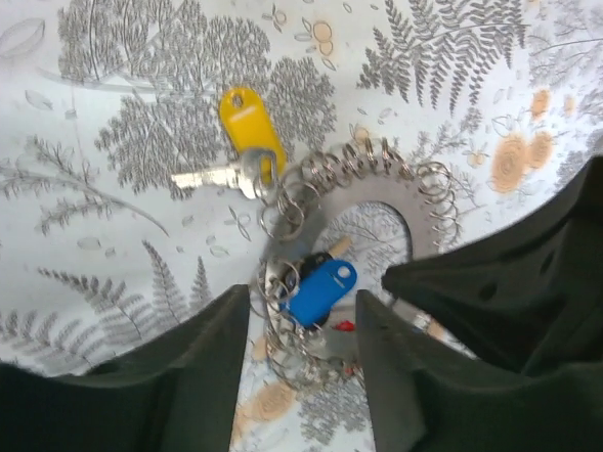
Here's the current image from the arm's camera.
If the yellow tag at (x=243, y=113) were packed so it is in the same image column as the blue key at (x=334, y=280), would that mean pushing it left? No.
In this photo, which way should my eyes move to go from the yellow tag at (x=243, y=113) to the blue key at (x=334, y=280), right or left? Right.
